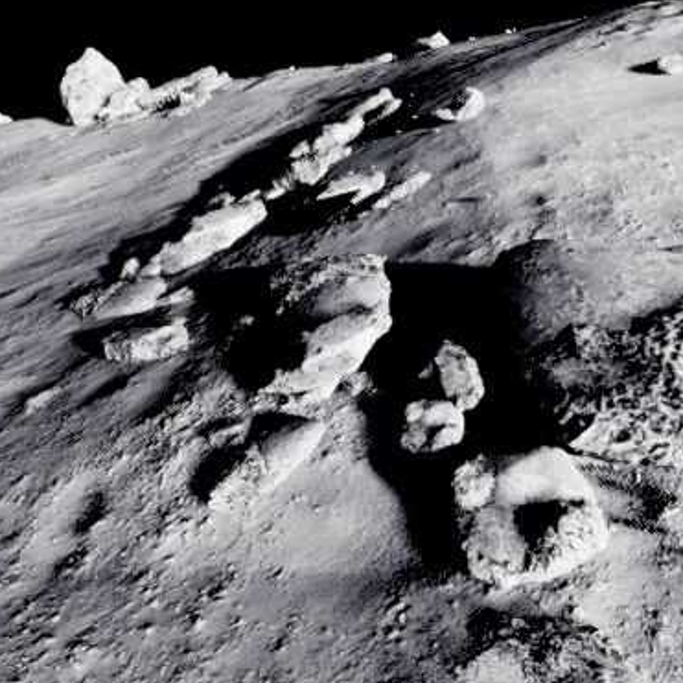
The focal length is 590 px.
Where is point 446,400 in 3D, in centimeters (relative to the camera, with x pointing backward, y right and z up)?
(-482, 79, -48)

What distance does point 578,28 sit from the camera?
48.8 ft

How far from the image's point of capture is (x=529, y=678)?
3161mm

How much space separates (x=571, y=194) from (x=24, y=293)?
8.95m

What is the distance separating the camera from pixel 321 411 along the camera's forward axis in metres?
5.21

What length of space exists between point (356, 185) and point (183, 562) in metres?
6.53

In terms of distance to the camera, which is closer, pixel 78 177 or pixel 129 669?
pixel 129 669

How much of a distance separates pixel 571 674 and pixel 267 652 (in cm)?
166

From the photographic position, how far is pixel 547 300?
4898mm

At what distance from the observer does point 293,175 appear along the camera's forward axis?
35.4 feet

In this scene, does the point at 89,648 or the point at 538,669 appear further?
the point at 89,648

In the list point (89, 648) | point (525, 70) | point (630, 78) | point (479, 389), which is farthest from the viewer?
point (525, 70)

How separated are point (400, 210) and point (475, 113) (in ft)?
11.8

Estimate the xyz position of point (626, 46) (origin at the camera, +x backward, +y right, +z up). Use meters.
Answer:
(-13.00, 5.28, 5.54)

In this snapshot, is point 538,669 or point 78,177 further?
point 78,177

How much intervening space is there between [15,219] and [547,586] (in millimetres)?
17253

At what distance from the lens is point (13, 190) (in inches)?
767

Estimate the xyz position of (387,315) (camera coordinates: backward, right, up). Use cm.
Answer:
(-560, 38, 22)

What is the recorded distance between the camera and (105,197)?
55.1 ft

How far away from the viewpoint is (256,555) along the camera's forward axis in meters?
4.14

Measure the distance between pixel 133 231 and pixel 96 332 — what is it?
17.7 ft

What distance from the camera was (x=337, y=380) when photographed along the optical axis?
5.33 m

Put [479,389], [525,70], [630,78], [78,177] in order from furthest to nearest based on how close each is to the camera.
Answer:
[78,177] > [525,70] > [630,78] > [479,389]
